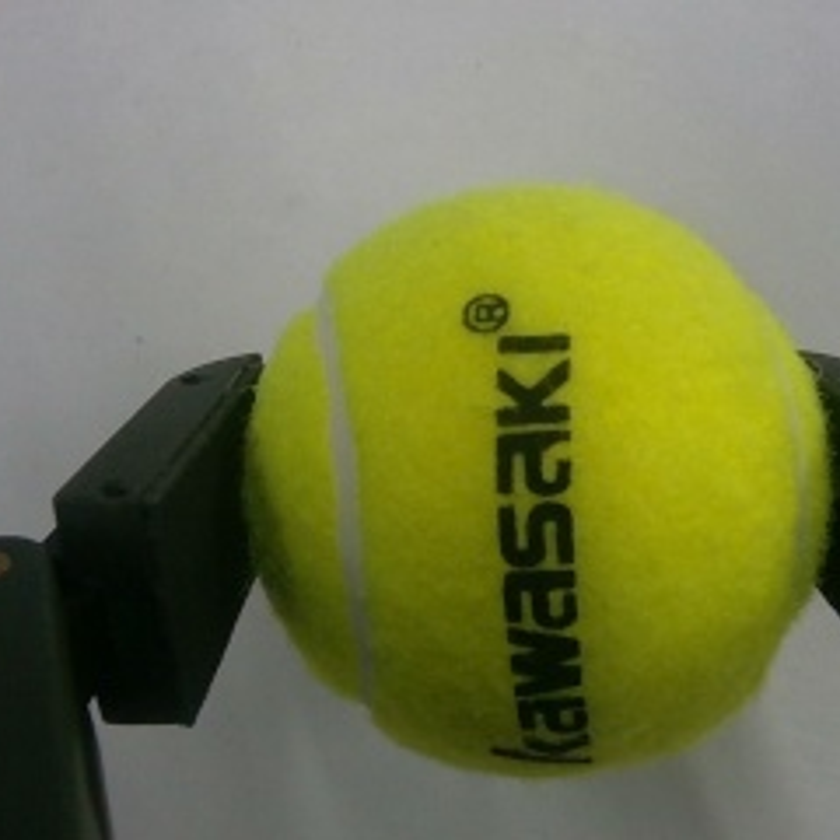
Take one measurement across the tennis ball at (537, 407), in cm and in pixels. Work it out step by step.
True size ≈ 6.1 cm
Endpoints: (537, 187), (537, 775)
Size in the image = 775 - 187 = 588 px
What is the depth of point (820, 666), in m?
0.133
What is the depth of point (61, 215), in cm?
15.0
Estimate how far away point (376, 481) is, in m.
0.071
